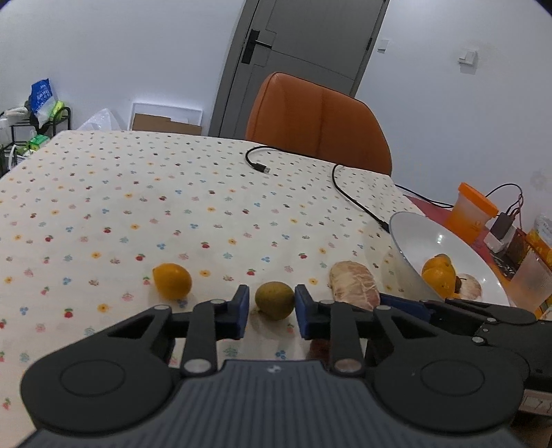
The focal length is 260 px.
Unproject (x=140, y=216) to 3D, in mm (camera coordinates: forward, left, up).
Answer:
(208, 119, 12)

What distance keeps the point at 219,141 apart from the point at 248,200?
0.615ft

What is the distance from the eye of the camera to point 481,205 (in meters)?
0.351

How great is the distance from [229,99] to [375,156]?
1065mm

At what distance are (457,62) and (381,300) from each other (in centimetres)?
120.0

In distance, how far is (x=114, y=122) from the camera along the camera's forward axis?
115.0 cm

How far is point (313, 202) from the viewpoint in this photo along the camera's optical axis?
0.330 m

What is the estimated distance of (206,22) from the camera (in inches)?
41.69

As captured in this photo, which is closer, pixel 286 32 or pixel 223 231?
pixel 223 231

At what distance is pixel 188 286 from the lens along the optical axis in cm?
15.2

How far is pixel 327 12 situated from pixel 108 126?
145.5 centimetres

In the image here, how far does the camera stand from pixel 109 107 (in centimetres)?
119.8

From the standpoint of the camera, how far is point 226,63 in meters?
1.236

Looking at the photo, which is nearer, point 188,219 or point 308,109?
point 188,219

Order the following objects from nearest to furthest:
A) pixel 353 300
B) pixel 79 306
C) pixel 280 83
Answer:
pixel 79 306
pixel 353 300
pixel 280 83

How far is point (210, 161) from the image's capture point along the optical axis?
34.0cm

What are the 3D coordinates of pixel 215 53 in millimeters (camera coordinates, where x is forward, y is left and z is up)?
(1196, 336, 1016)

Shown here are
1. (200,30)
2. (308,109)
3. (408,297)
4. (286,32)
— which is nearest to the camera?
(408,297)

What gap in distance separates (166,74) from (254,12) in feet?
2.053

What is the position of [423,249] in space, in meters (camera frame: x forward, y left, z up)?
(0.302, -0.199, -0.026)

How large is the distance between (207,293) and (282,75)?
0.519 metres

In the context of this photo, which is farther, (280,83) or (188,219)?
(280,83)

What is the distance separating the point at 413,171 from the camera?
3.454 ft
